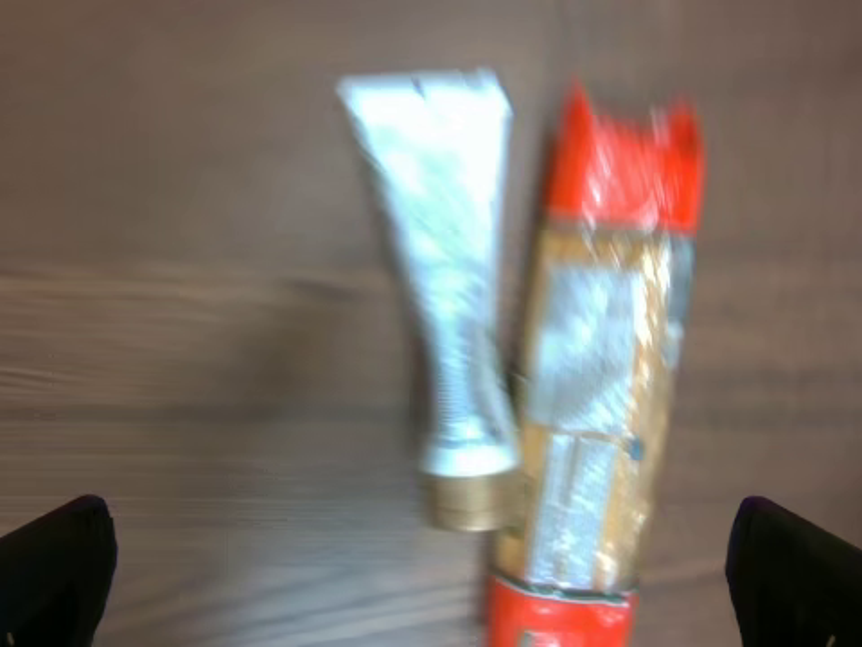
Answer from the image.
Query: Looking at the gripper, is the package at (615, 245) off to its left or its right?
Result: right
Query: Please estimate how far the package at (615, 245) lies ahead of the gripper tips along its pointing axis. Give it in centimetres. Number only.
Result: 19.2
